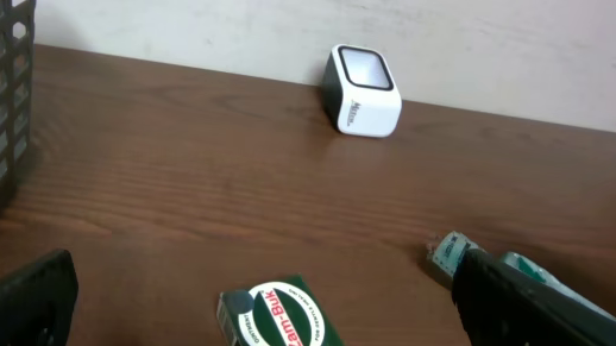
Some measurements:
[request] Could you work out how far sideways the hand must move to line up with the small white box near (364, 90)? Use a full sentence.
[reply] The left/right gap between the gripper fingers and the small white box near (364, 90) measures 12.5 centimeters right.
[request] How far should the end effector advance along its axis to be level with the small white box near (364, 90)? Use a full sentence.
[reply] Projected onto the approach axis, the distance from the fingertips to the small white box near (364, 90) comes to 40.0 centimeters.
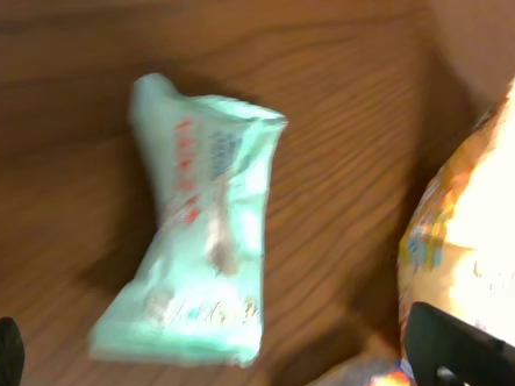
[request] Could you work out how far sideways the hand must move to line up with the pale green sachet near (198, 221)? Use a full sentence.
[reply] The left/right gap between the gripper fingers and the pale green sachet near (198, 221) measures 0.3 centimeters left.
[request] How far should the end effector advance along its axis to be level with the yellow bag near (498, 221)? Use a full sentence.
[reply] Projected onto the approach axis, the distance from the fingertips to the yellow bag near (498, 221) comes to 14.0 centimeters.
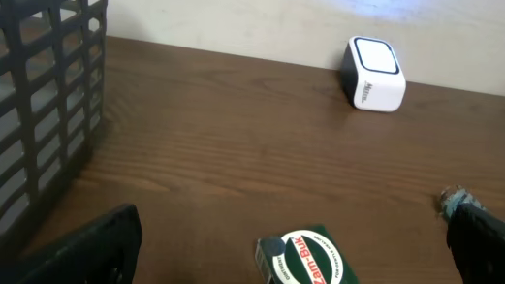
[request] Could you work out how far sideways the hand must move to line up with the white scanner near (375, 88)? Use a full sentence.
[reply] The left/right gap between the gripper fingers and the white scanner near (375, 88) measures 12.5 centimeters right.
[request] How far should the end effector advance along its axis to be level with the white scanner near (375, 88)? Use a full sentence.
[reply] Projected onto the approach axis, the distance from the fingertips to the white scanner near (375, 88) comes to 39.0 centimeters.
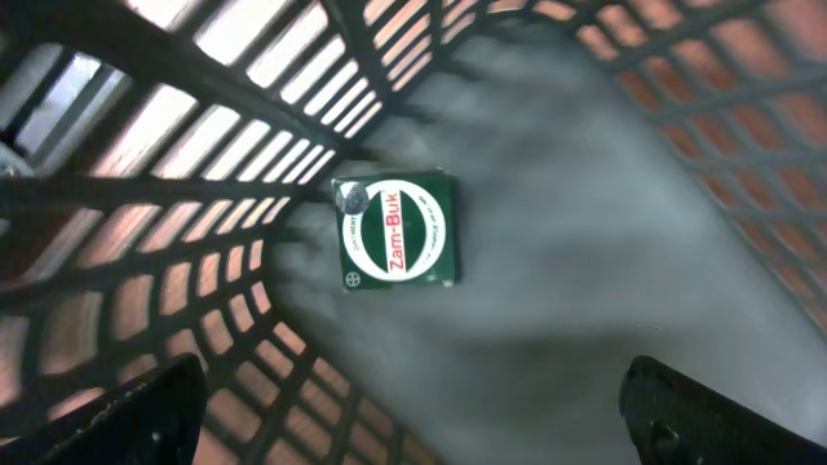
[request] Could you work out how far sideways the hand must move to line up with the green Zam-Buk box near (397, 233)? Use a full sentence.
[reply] The left/right gap between the gripper fingers and the green Zam-Buk box near (397, 233) measures 1.0 centimeters left.
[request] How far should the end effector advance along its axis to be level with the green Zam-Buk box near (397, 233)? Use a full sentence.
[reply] Projected onto the approach axis, the distance from the fingertips to the green Zam-Buk box near (397, 233) comes to 13.9 centimeters.
